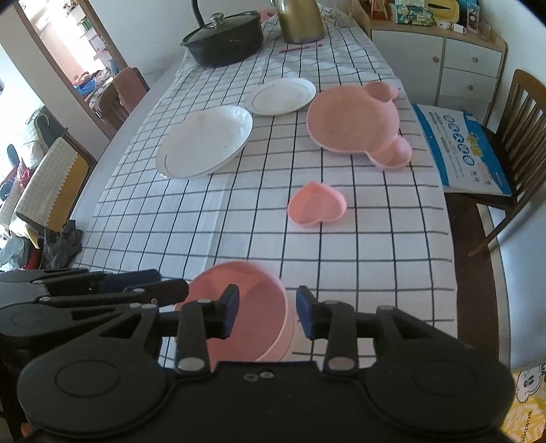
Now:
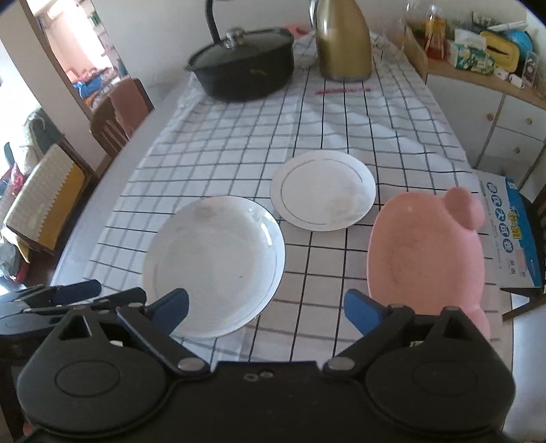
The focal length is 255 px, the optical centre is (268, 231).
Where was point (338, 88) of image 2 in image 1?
[297, 47]
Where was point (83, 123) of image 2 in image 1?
[84, 116]
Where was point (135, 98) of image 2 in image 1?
[135, 82]
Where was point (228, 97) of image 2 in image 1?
[215, 64]
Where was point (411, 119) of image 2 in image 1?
[351, 57]
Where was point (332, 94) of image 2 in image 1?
[292, 51]
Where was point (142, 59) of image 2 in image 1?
[139, 50]
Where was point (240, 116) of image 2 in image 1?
[224, 73]
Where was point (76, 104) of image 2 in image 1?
[76, 102]
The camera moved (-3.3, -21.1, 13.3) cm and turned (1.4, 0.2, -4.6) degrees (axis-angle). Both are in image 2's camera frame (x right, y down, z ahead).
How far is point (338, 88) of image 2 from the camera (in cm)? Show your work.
Match in image 1: (297, 47)
Lens distortion: too large to triangulate
Depth by eye ~ 52.5 cm
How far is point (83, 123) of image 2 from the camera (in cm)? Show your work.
Match in image 1: (84, 116)
Lens distortion: too large to triangulate
Depth by eye ~ 162.6 cm
